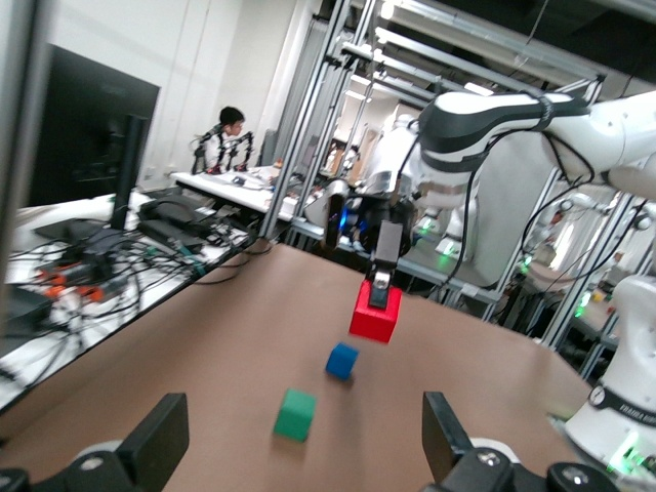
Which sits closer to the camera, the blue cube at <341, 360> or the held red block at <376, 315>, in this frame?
Closer: the held red block
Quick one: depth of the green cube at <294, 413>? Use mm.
Around 586 millimetres.
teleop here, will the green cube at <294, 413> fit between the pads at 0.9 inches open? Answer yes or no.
no
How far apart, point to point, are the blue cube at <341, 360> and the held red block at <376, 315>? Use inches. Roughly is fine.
The distance is about 11 inches.
